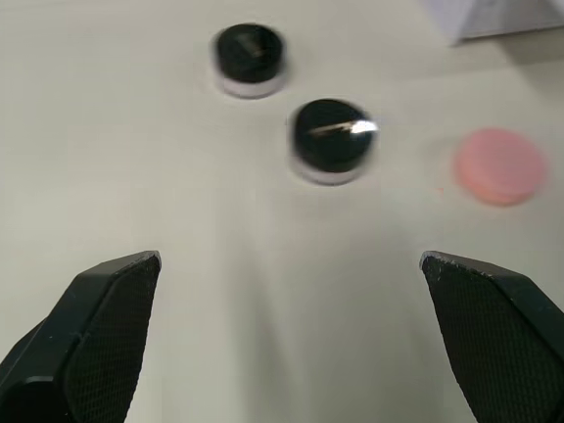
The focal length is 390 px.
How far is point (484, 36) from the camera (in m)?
0.318
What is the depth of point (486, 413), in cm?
7.3
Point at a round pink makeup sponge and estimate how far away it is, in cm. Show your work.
Position in the image: (500, 165)
Opposite edges: (469, 136), (530, 196)
Size in the image = √((530 - 469)² + (196 - 136)²) = 86 px
Physical size ≈ 5.1 cm
Distance from the camera = focal length · physical size / size in the image = 390 · 5.1 / 86 = 23.1 cm
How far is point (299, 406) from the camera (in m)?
0.181
